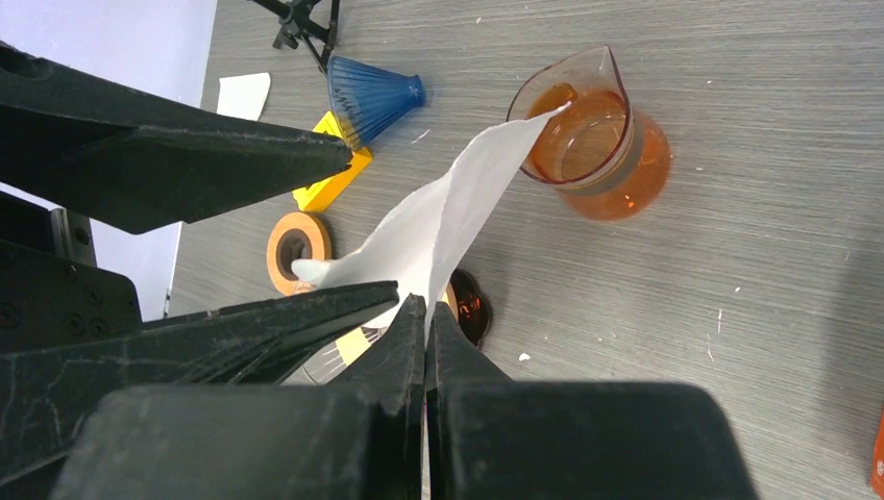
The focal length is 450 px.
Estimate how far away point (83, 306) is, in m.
0.121
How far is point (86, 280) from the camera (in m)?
0.127
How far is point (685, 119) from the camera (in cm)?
33.7
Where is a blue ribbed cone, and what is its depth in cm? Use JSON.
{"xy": [372, 94], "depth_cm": 43.3}
